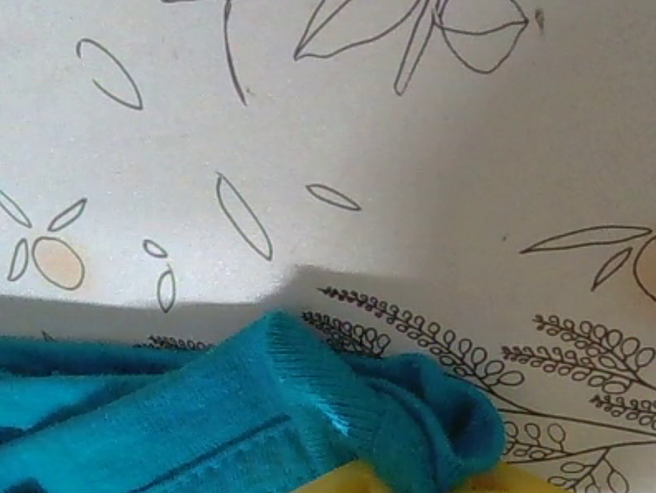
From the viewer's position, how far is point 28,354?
0.11 meters

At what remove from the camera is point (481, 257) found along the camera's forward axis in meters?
0.08

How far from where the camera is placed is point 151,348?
0.11 m

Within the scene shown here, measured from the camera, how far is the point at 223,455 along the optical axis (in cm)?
9.7

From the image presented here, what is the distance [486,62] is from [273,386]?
0.05 m

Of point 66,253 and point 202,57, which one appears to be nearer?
point 202,57

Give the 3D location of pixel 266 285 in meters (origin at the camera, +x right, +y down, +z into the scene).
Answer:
(-0.008, 0.005, 0.092)

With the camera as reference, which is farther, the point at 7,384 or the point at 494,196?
the point at 7,384

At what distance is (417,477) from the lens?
79 mm

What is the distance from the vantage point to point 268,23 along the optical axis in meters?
0.07

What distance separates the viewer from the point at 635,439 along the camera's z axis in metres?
0.08

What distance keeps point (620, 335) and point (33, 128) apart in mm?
83

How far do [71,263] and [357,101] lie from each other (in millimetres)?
55

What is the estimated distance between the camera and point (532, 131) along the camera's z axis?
6.9cm

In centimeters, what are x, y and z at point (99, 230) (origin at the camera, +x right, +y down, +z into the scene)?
(-3.3, -0.2, 9.8)

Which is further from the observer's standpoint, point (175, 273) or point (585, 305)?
point (175, 273)

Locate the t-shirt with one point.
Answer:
[289,416]
